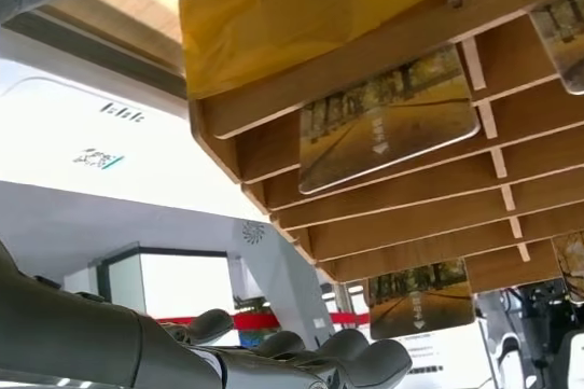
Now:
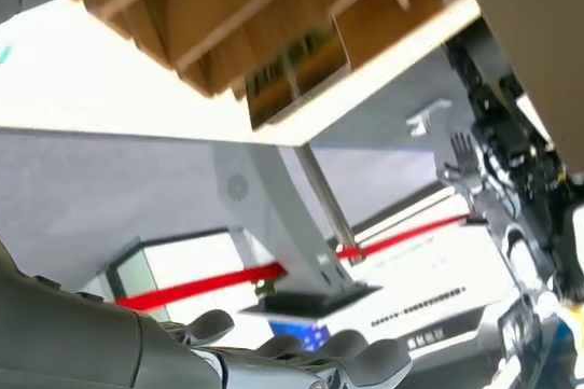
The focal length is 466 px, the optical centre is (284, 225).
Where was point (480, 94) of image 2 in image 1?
hidden
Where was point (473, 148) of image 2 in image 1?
hidden
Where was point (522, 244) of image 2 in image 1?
[515, 354]
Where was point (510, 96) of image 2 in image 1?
hidden
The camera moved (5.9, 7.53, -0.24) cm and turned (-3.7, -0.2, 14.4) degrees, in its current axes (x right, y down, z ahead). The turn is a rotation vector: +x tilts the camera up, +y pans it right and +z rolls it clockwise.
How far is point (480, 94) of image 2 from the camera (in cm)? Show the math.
In image 1: hidden, so can't triangulate
Depth ~ 213.2 cm
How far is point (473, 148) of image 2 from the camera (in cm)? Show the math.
In image 1: hidden, so can't triangulate
Depth ~ 207.1 cm
